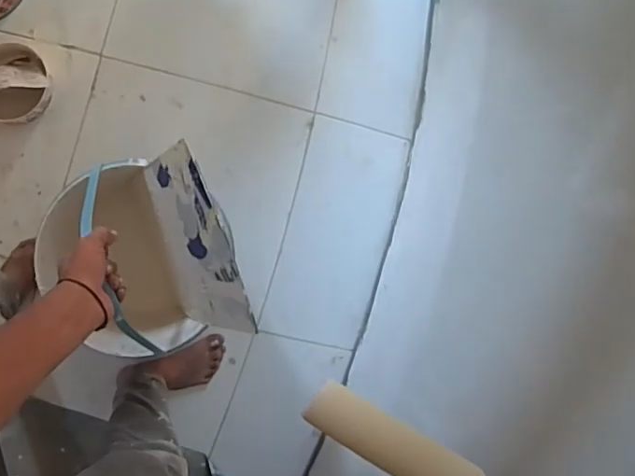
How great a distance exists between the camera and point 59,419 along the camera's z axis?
1286mm

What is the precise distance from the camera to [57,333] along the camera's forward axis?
51.1 centimetres

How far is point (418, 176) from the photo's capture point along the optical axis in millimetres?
1297

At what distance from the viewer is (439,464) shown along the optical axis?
1.978 ft

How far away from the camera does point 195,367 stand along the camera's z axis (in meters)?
1.260

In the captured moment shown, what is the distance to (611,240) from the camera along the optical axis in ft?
2.092
